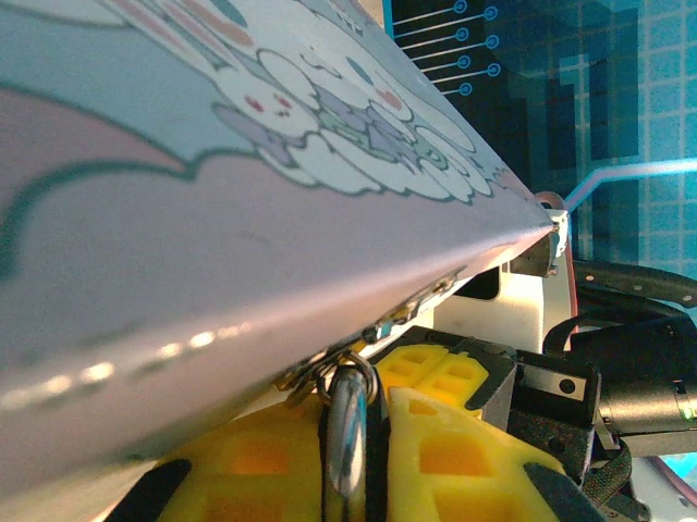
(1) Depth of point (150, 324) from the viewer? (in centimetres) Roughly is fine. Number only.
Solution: 4
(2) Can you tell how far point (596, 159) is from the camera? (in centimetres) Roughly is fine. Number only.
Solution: 54
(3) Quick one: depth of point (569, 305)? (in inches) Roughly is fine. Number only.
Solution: 14
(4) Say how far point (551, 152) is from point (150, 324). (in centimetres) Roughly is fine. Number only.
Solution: 62
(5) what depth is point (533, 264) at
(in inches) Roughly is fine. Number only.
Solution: 7
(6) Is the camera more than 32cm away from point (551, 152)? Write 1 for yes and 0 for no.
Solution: 1
